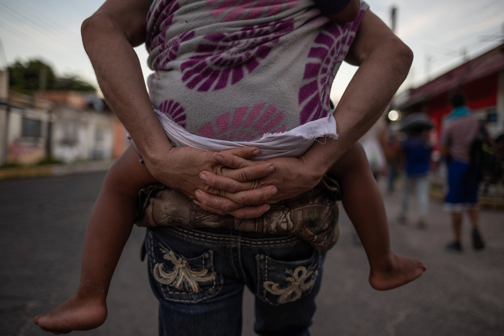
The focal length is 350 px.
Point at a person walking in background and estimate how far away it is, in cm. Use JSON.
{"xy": [460, 171], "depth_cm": 377.5}
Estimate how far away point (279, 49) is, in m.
0.972
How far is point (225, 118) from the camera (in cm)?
96.3
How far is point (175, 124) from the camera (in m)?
1.004
